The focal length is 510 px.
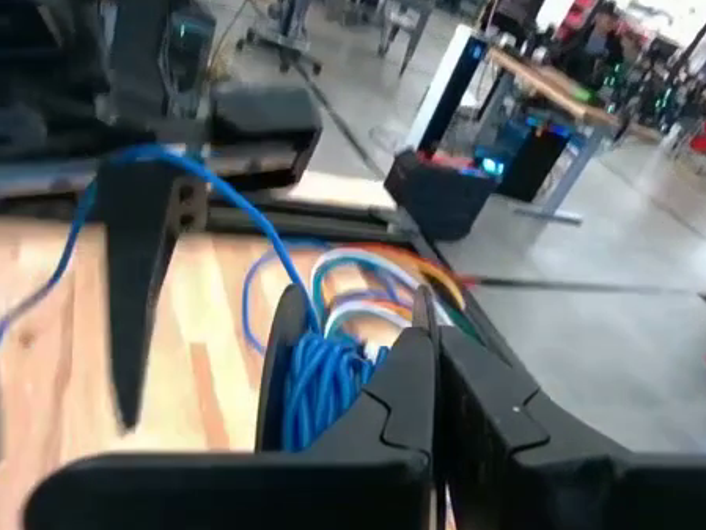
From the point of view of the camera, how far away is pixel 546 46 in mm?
3224

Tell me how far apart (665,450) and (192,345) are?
2027mm

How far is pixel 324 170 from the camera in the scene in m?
2.67

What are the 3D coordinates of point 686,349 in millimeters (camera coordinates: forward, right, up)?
(2542, 1753, -447)

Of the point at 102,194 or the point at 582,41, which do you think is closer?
the point at 102,194

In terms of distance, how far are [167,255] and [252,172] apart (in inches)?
1.67

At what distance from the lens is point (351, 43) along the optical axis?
4.97m

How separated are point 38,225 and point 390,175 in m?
1.92

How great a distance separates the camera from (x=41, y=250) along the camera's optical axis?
48.5 cm

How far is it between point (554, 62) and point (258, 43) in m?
2.12

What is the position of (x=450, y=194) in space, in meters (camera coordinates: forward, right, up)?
(2.367, 0.464, 0.334)

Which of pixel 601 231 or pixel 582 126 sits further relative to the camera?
pixel 601 231

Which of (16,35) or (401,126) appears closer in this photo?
(16,35)

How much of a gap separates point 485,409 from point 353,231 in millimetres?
607

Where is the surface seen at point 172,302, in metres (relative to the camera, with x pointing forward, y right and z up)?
(0.487, -0.169, -0.035)

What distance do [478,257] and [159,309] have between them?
2230 millimetres

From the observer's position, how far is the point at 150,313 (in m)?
0.16

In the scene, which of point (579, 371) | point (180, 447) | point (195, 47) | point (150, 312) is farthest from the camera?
point (195, 47)

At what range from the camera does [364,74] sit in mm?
4358

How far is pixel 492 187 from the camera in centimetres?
244.8

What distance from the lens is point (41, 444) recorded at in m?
0.35

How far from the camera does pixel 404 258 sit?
2.204 ft

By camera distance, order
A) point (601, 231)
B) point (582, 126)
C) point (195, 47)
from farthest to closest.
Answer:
point (601, 231) → point (582, 126) → point (195, 47)
